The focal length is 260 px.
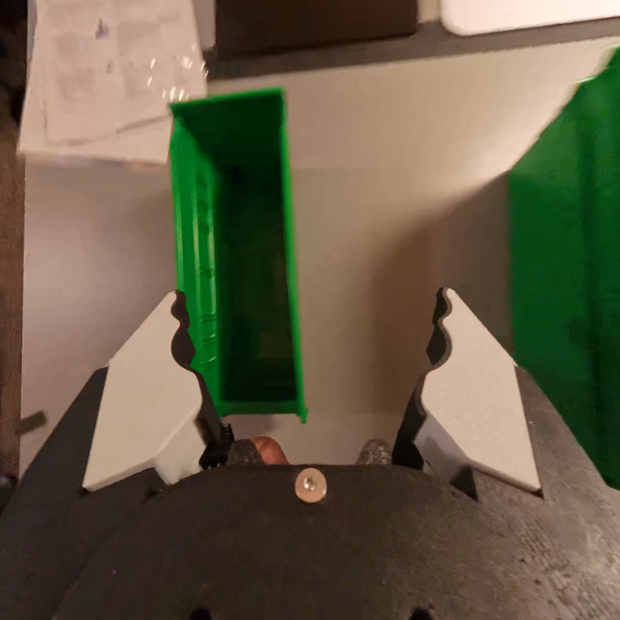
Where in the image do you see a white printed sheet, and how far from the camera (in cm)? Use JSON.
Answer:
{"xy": [110, 84], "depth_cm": 34.3}

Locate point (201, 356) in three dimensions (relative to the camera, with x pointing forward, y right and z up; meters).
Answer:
(0.242, -0.102, -0.044)

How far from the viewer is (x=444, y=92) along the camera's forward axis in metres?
0.303

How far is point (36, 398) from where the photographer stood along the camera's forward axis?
34.3 centimetres

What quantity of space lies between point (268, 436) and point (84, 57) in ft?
1.808

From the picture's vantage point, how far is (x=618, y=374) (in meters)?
0.167

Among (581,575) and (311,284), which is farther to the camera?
(311,284)

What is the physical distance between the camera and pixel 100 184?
34.4cm

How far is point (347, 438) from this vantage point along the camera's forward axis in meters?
0.303

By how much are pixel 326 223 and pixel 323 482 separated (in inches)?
11.64

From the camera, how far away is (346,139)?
0.313 metres

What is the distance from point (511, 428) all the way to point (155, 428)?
8.8cm

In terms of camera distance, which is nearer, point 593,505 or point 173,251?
point 593,505

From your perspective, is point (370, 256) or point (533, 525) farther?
point (370, 256)

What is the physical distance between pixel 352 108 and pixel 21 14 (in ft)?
7.672

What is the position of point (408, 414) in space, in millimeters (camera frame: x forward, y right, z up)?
(74, 28, -30)

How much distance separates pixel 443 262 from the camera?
0.975 feet

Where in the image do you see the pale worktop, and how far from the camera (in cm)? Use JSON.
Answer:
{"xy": [386, 201], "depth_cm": 30.6}

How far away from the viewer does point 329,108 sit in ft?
1.038
